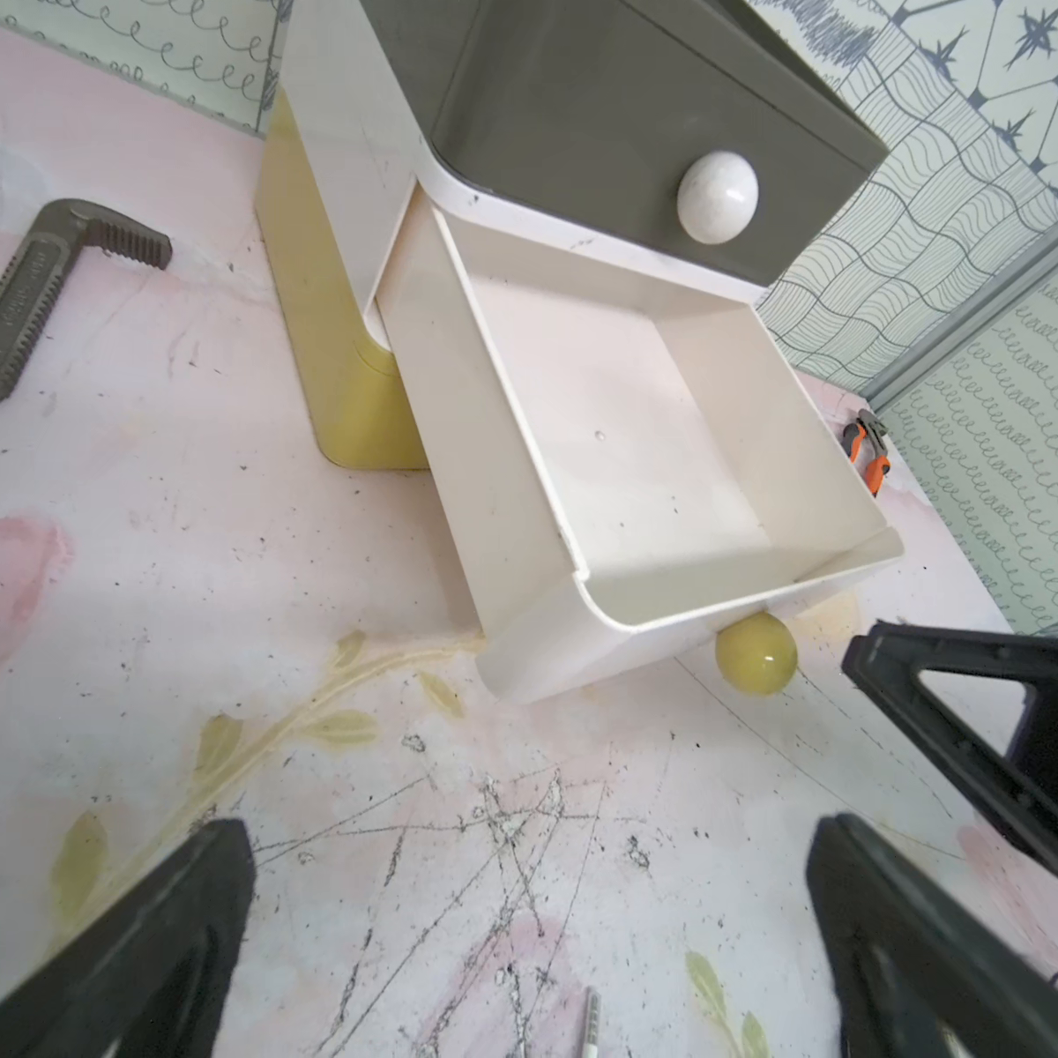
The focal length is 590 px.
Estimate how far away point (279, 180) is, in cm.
32.1
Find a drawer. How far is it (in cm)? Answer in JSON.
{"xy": [657, 501], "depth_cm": 27.8}
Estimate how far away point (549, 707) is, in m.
0.280
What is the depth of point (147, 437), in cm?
25.0
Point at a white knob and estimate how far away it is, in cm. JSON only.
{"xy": [721, 185], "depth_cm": 21.1}
